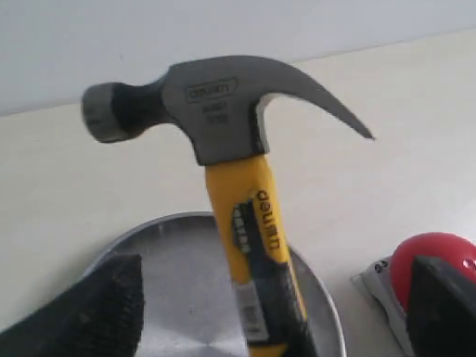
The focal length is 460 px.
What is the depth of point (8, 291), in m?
0.32
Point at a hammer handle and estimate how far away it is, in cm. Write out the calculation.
Location: (241, 186)
Edge pixels: (236, 295), (296, 280)
Size in pixels = sqrt((296 - 236)^2 + (295 - 280)^2) = 62 px
Actual size ≈ 2.2 cm
Distance from the camera = focal length * actual size / size in pixels = 460 * 2.2 / 62 = 16.3 cm
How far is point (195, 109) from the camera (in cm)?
15.6
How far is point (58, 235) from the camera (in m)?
0.35
